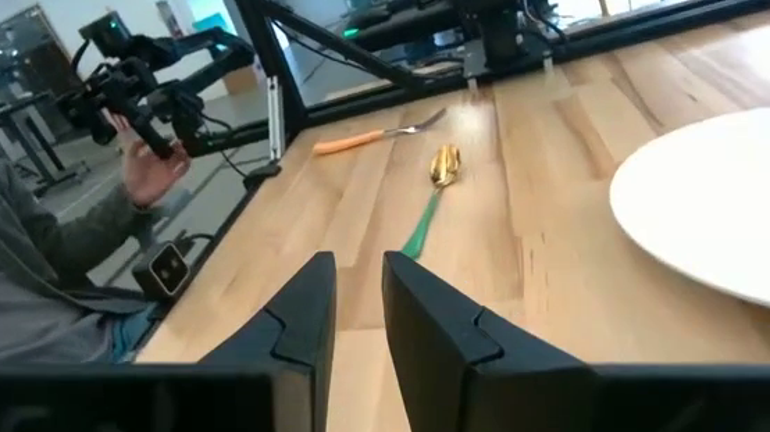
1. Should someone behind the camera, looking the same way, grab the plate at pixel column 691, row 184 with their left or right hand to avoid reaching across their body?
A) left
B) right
B
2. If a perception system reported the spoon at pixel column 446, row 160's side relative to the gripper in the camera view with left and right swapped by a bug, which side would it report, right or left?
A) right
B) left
B
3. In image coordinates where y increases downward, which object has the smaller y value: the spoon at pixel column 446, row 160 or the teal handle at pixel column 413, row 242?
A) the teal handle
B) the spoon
B
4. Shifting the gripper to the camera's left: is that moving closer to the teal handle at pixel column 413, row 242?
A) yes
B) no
B
